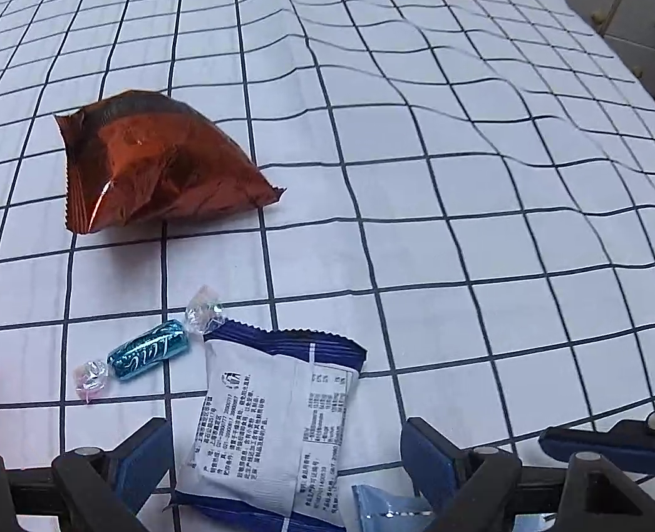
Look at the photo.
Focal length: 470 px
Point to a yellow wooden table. I can't spot any yellow wooden table.
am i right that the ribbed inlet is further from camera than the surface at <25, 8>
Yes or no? I can't tell, because I don't see any ribbed inlet.
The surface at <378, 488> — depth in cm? Somewhere near 15.1 cm.
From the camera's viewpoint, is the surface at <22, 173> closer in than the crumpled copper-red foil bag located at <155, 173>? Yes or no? No.
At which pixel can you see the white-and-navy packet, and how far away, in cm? <274, 448>, 15.3 cm
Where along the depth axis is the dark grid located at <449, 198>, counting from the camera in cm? Roughly 24.3 cm.
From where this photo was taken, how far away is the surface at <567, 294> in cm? Somewhere near 22.1 cm.
